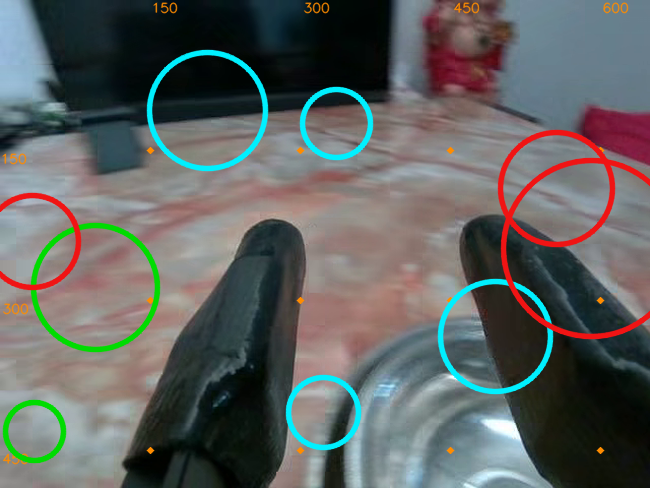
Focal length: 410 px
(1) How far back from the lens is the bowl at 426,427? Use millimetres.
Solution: ~198 mm
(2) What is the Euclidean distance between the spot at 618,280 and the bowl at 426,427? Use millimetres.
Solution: ~235 mm
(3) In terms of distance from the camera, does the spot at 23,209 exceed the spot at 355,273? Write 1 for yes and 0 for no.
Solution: 1
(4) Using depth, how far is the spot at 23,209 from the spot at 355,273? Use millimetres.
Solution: ~401 mm
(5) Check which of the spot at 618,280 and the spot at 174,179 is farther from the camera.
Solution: the spot at 174,179
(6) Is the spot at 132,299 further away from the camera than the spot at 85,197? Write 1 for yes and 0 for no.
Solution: 0
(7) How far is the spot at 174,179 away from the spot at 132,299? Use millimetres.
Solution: ~248 mm
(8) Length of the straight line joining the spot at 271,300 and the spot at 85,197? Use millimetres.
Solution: ~509 mm
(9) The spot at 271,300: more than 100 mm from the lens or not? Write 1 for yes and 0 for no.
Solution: 0
